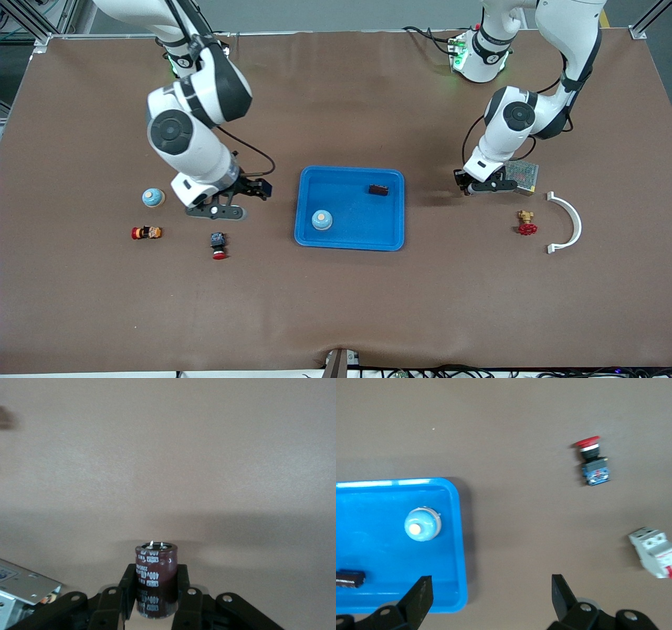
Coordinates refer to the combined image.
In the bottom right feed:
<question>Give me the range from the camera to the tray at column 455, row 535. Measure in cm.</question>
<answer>36.6cm</answer>
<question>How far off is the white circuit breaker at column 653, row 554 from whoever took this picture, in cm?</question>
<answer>32.3cm</answer>
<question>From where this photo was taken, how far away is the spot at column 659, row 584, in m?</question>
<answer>0.390m</answer>
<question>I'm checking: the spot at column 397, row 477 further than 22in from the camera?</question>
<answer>no</answer>
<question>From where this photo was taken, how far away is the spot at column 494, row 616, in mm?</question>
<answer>423mm</answer>
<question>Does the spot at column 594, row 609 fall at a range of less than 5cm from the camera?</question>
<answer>no</answer>
